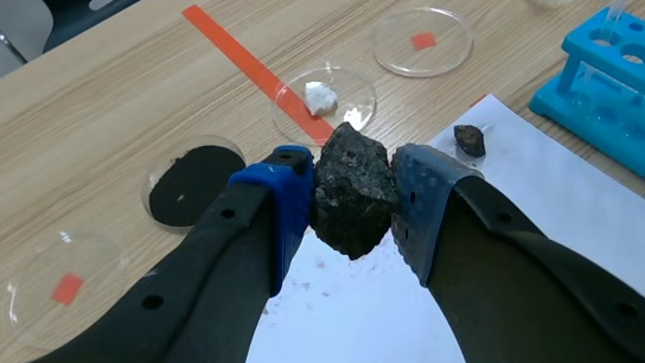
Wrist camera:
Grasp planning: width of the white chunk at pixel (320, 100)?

It measures about 2.7 cm.

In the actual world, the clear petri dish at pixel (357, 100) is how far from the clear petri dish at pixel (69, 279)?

Somewhere around 27.2 cm.

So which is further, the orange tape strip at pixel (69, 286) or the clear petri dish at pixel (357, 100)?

Farther: the clear petri dish

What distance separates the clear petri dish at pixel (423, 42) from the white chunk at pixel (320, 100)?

roughly 12.0 cm

